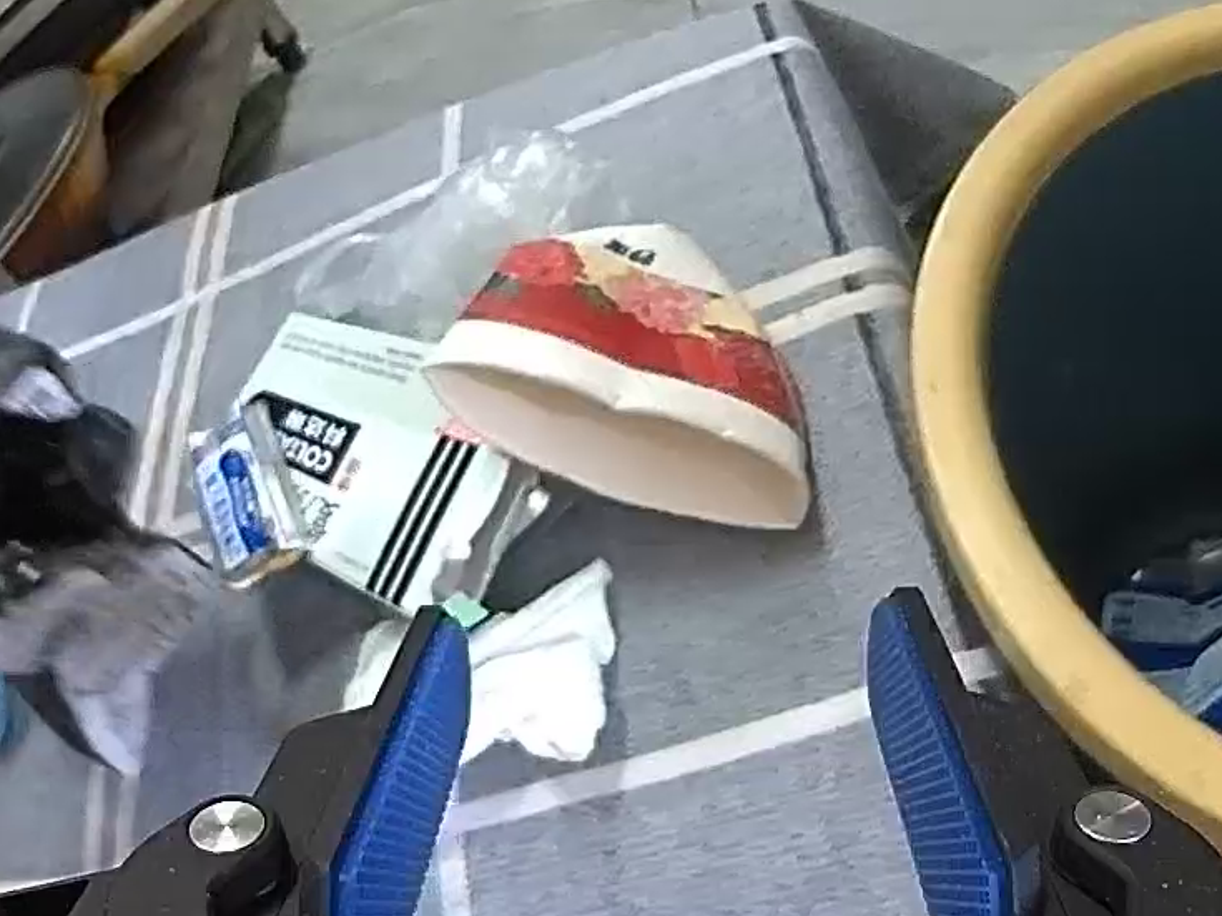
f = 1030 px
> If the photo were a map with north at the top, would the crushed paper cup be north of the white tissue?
yes
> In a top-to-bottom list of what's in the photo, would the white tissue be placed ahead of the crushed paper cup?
no
